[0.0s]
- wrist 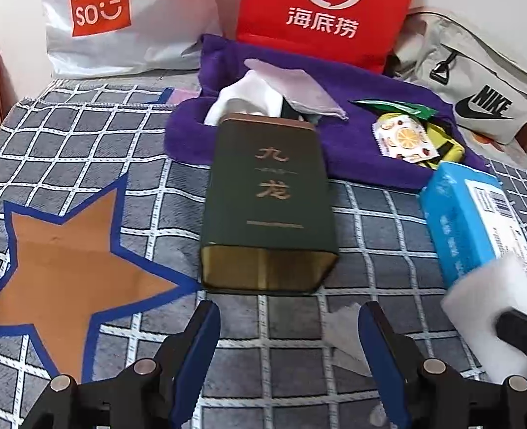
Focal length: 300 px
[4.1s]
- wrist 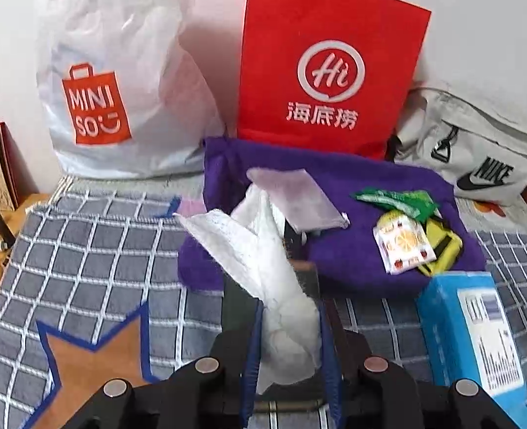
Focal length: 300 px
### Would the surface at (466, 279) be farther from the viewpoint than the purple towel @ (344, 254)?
no

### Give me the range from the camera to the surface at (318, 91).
367 millimeters

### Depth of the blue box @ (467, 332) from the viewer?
218 millimeters

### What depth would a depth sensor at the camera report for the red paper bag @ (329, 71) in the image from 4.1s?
345 millimeters

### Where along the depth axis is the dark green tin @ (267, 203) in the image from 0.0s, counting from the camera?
173 millimeters

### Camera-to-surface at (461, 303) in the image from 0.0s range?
143 millimeters

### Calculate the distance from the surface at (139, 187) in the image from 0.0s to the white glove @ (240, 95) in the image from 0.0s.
122 millimeters

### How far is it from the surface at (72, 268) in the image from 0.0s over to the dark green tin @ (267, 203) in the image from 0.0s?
151 millimeters

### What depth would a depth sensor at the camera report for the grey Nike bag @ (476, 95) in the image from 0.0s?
380 millimeters

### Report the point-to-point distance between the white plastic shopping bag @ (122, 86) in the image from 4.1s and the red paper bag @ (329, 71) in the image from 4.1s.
244 millimeters

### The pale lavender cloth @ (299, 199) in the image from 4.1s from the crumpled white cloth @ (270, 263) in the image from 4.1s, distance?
234 millimeters

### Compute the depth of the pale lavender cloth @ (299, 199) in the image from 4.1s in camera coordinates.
352 millimeters

